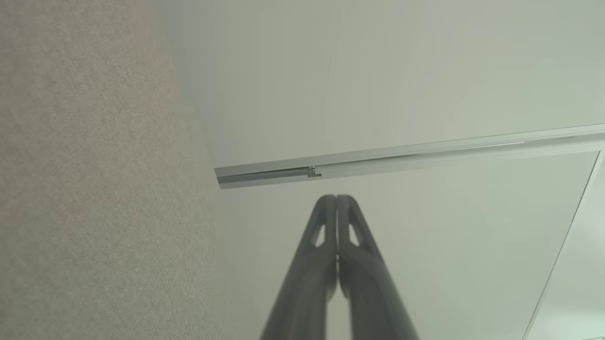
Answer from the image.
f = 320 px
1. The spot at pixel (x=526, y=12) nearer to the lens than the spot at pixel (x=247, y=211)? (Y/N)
Y
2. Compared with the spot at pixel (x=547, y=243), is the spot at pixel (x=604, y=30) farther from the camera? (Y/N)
N
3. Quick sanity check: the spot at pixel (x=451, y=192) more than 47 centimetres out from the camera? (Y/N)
Y
